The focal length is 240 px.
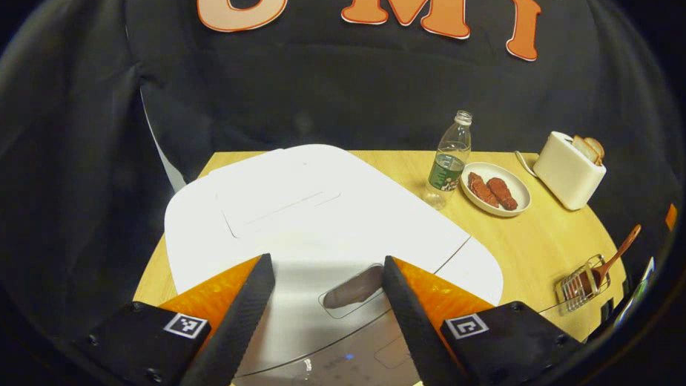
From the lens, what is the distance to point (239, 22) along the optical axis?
42.9 cm

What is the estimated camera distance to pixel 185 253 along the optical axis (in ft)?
0.536

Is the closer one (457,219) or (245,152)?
(457,219)

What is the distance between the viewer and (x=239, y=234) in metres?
0.187

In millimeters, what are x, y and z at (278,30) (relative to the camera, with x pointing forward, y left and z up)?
(458, 159, 473)

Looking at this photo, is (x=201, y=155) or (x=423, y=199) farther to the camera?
(x=201, y=155)

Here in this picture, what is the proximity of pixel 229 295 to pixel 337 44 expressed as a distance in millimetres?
631

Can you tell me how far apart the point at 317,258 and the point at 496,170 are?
23.93 inches

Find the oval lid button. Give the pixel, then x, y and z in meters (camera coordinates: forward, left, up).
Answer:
[356,289], at (0.154, -0.010, -0.077)

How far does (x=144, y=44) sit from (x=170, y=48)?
0.393ft

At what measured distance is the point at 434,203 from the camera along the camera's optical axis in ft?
1.562

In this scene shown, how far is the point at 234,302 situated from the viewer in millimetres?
97

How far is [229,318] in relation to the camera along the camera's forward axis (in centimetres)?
8.3

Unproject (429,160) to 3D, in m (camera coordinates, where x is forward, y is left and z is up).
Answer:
(0.610, -0.235, 0.095)

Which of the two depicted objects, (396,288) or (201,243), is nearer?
(396,288)

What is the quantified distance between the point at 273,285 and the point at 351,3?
659 millimetres

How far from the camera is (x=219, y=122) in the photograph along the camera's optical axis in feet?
2.177

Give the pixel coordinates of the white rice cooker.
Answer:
[311,211]

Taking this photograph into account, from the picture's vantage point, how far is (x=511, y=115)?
0.631 metres
